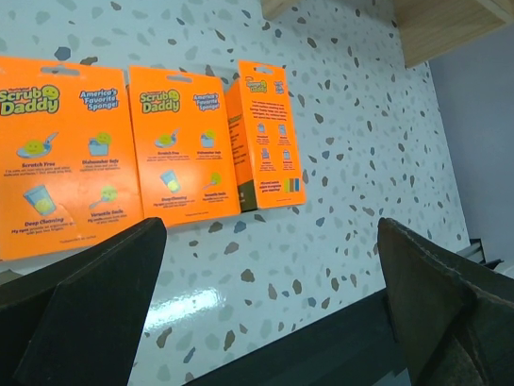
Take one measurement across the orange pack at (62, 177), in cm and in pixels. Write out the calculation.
Actual size ≈ 14.8 cm
Endpoints: (52, 62), (69, 247)
Size in the image = √((69 − 52)² + (247 − 62)²) = 186 px
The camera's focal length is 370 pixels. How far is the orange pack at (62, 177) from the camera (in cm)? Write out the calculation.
Distance = focal length × actual size ÷ size in the image = 370 × 14.8 ÷ 186 = 29.4 cm
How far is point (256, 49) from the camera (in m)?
0.506
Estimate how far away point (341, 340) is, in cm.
49.4
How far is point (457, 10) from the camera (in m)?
0.703
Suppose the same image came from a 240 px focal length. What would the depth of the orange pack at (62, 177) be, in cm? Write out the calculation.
Distance = focal length × actual size ÷ size in the image = 240 × 14.8 ÷ 186 = 19.1 cm
